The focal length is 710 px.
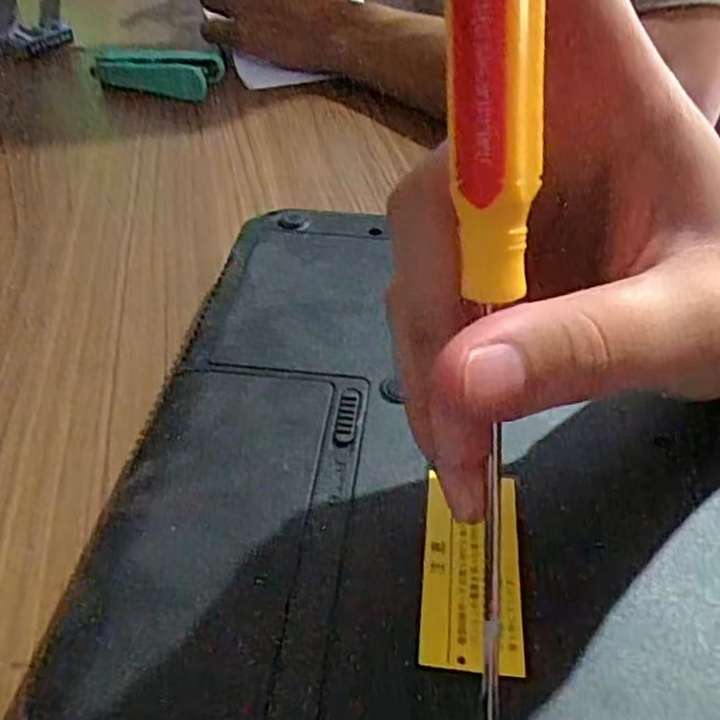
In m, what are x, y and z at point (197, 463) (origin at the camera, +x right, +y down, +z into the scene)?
(-0.049, 0.031, 0.215)

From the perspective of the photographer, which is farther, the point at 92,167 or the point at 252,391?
the point at 92,167

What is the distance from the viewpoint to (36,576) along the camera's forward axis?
224 mm

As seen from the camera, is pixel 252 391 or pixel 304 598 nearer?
pixel 304 598

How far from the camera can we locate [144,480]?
0.689 ft

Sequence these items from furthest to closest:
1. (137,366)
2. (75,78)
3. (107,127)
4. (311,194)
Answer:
(75,78)
(107,127)
(311,194)
(137,366)

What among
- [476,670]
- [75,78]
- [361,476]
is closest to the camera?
[476,670]

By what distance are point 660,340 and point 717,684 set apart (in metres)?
0.095

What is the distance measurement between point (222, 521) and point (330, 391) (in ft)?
0.195

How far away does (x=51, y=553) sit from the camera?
0.230 m

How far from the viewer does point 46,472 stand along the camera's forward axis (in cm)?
25.5

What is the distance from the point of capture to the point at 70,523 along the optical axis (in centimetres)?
24.0

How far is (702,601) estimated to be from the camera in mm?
180

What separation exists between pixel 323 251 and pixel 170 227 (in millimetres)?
125

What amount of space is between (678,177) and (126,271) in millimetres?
282

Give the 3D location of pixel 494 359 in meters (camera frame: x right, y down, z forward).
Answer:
(0.021, 0.000, 0.109)

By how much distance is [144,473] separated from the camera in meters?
0.213

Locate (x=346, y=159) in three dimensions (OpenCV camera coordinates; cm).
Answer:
(-0.8, -12.5, 44.5)

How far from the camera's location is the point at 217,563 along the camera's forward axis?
0.621ft

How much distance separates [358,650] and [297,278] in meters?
0.154

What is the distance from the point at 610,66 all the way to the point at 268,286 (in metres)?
0.178

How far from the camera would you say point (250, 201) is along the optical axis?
40.6 centimetres

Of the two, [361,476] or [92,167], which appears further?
[92,167]
